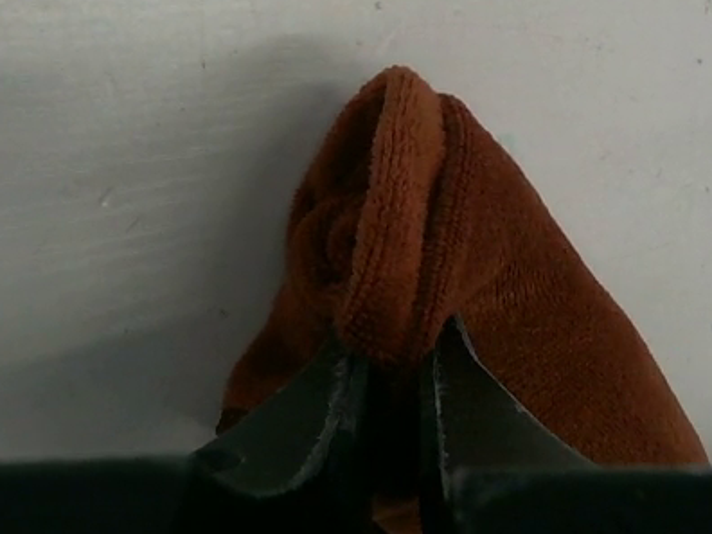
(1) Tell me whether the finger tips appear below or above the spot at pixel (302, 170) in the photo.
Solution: Below.
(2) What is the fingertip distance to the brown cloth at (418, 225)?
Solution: About 3.4 centimetres.
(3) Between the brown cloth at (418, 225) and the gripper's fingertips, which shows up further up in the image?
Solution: The brown cloth at (418, 225).
